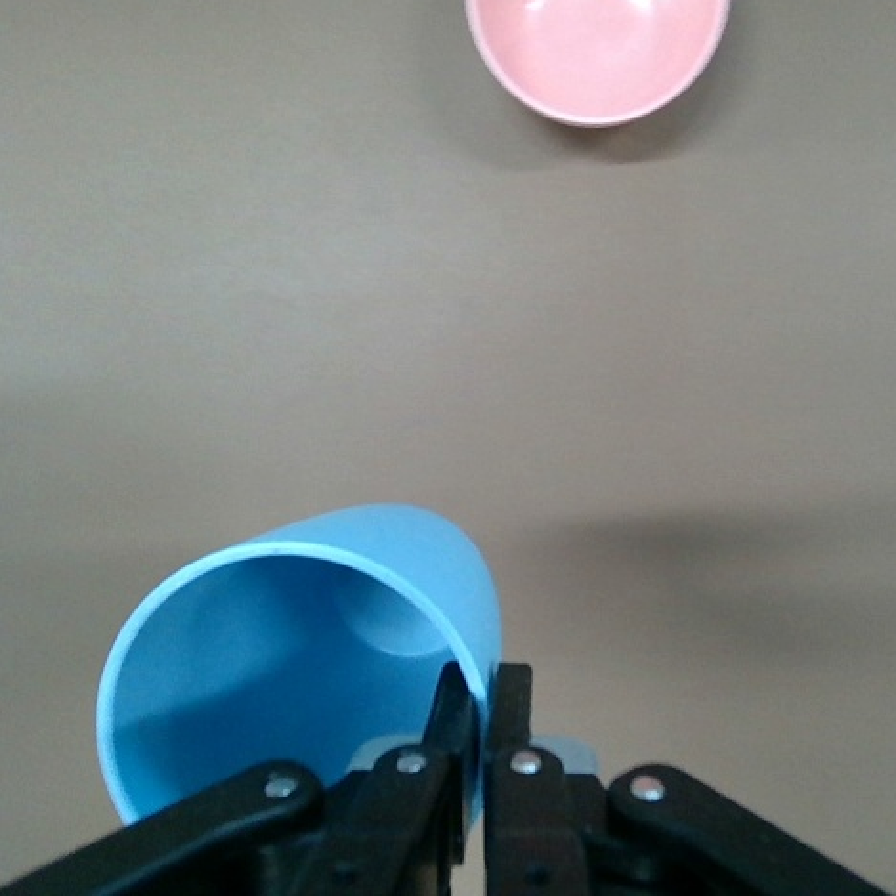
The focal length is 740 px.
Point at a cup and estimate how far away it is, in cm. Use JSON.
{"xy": [287, 667], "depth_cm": 20.5}
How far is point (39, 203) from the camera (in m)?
0.459
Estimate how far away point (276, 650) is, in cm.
20.4
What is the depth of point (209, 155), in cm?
45.3
